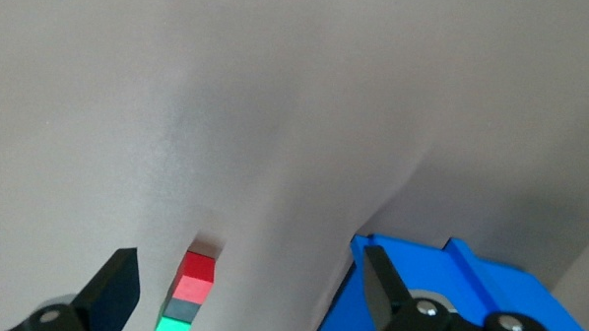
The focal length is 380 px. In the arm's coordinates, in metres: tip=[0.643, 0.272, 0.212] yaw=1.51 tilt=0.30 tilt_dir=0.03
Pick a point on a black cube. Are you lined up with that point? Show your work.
Black cube: pixel (180, 309)
Where the gripper would land: (254, 85)
Offset right in the picture ≈ -0.091 m
Offset up in the picture ≈ -0.246 m
Picture right, in the arm's axes = (cos(yaw), sin(yaw)) = (cos(1.51), sin(1.51)) = (0.061, 0.998)
Picture up, in the arm's axes = (-sin(yaw), cos(yaw)) = (-0.998, 0.061)
Move = offset right * picture right + offset up * picture up = -0.091 * (0.061, 0.998) + (-0.246) * (-0.998, 0.061) = (0.240, -0.106) m
New position = tip + move = (0.643, 0.272) + (0.240, -0.106) = (0.883, 0.166) m
Length of the move = sqrt(0.240^2 + (-0.106)^2) = 0.262 m
Lined up (within 0.02 m)? 0.262 >= 0.02, so no
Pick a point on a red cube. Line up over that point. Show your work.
Red cube: pixel (197, 276)
Where the gripper would land: (254, 85)
Offset right in the picture ≈ -0.068 m
Offset up in the picture ≈ -0.201 m
Picture right, in the arm's axes = (cos(yaw), sin(yaw)) = (cos(1.51), sin(1.51)) = (0.061, 0.998)
Picture up, in the arm's axes = (-sin(yaw), cos(yaw)) = (-0.998, 0.061)
Move = offset right * picture right + offset up * picture up = -0.068 * (0.061, 0.998) + (-0.201) * (-0.998, 0.061) = (0.196, -0.080) m
New position = tip + move = (0.643, 0.272) + (0.196, -0.080) = (0.839, 0.192) m
Length of the move = sqrt(0.196^2 + (-0.080)^2) = 0.212 m
Already lined up (within 0.02 m)? 0.212 >= 0.02, so no
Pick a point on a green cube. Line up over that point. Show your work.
Green cube: pixel (172, 330)
Where the gripper would land: (254, 85)
Offset right in the picture ≈ -0.102 m
Offset up in the picture ≈ -0.277 m
Picture right, in the arm's axes = (cos(yaw), sin(yaw)) = (cos(1.51), sin(1.51)) = (0.061, 0.998)
Picture up, in the arm's axes = (-sin(yaw), cos(yaw)) = (-0.998, 0.061)
Move = offset right * picture right + offset up * picture up = -0.102 * (0.061, 0.998) + (-0.277) * (-0.998, 0.061) = (0.270, -0.119) m
New position = tip + move = (0.643, 0.272) + (0.270, -0.119) = (0.913, 0.153) m
Length of the move = sqrt(0.270^2 + (-0.119)^2) = 0.295 m
Already lined up (within 0.02 m)? 0.295 >= 0.02, so no
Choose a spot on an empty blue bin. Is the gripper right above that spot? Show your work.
Empty blue bin: pixel (472, 265)
Where the gripper would land: (254, 85)
Offset right in the picture ≈ 0.231 m
Offset up in the picture ≈ -0.200 m
Picture right, in the arm's axes = (cos(yaw), sin(yaw)) = (cos(1.51), sin(1.51)) = (0.061, 0.998)
Picture up, in the arm's axes = (-sin(yaw), cos(yaw)) = (-0.998, 0.061)
Move = offset right * picture right + offset up * picture up = 0.231 * (0.061, 0.998) + (-0.200) * (-0.998, 0.061) = (0.214, 0.218) m
New position = tip + move = (0.643, 0.272) + (0.214, 0.218) = (0.857, 0.490) m
Length of the move = sqrt(0.214^2 + 0.218^2) = 0.305 m
Lined up (within 0.02 m)? 0.305 >= 0.02, so no
